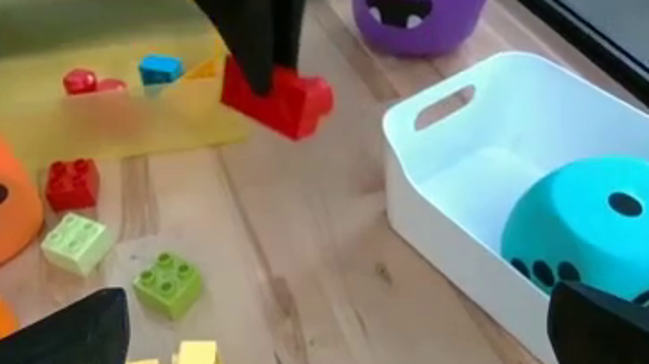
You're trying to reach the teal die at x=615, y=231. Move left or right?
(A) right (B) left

(A) right

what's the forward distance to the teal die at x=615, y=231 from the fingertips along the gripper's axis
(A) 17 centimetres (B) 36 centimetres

(A) 17 centimetres

